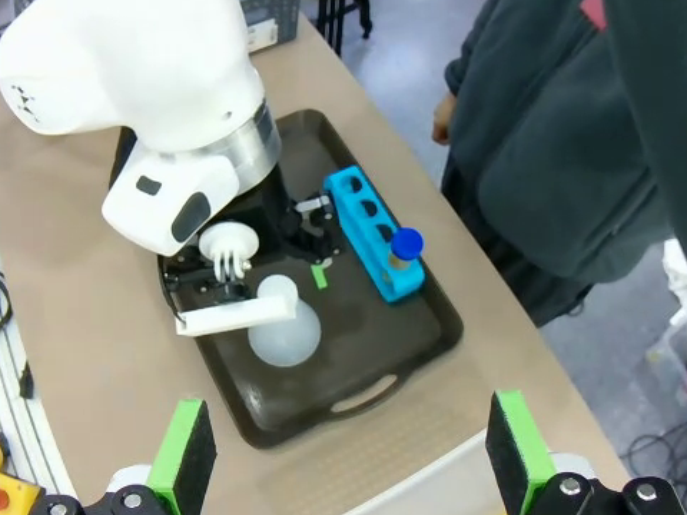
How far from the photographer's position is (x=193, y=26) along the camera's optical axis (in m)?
0.245

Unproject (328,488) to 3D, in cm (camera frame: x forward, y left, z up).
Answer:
(54.1, 1.7, -25.7)

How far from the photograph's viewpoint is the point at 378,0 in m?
2.240

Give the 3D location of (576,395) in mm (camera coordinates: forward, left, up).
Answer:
(597, -294, -174)

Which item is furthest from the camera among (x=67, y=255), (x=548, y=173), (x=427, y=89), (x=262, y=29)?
(x=427, y=89)

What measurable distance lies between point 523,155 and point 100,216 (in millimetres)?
557

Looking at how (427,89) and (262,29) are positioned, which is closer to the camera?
(262,29)

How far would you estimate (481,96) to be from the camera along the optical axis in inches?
25.04

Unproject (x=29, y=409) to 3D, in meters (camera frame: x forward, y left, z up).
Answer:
(0.676, 0.484, -0.234)

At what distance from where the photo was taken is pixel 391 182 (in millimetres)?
709

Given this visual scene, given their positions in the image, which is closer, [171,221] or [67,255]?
[171,221]

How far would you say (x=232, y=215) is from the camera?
34.3cm

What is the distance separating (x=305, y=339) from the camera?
55.5 cm

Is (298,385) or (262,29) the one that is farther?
(262,29)

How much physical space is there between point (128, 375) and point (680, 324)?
1.642m

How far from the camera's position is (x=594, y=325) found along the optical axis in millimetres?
1623

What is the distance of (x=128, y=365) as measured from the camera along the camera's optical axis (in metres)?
0.584

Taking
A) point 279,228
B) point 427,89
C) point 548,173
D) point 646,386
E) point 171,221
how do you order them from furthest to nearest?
point 427,89 > point 646,386 > point 548,173 > point 279,228 > point 171,221

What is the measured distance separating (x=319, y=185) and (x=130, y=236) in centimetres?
40.8

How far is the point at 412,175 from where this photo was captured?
2.345ft

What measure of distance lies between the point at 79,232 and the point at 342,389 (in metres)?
0.413

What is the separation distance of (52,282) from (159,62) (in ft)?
1.616
